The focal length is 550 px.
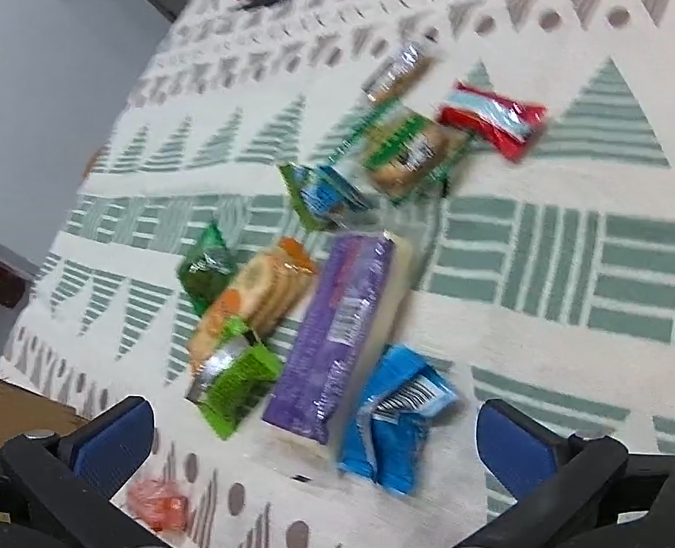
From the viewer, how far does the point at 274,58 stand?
48.4 centimetres

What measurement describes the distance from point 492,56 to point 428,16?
0.087 metres

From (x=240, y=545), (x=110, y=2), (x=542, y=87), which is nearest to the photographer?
(x=240, y=545)

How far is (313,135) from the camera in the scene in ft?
1.276

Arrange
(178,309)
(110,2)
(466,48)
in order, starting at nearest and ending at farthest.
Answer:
(466,48), (178,309), (110,2)

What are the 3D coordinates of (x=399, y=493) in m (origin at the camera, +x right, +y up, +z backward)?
(0.027, -0.095, -0.223)

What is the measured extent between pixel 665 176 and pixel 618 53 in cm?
8.8

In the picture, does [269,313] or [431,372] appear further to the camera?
[269,313]

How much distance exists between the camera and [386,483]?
223 millimetres

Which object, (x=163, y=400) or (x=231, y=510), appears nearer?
(x=231, y=510)

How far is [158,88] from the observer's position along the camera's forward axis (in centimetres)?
62.0

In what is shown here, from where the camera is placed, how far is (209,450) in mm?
300

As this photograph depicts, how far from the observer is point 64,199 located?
1471 millimetres

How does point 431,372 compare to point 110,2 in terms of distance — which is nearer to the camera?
point 431,372

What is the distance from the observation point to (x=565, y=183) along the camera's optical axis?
0.249 meters

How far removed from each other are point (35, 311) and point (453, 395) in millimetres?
513

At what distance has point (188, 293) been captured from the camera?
14.25 inches

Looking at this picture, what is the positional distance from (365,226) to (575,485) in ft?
0.801

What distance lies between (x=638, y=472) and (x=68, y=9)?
176.5 cm

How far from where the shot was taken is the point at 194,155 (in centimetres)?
49.3

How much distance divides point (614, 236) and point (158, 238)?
369 millimetres

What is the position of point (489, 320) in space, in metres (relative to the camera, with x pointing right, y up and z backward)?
(0.068, -0.021, -0.241)

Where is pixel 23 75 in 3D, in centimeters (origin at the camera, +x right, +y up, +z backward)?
(-89.3, 57.2, -131.2)
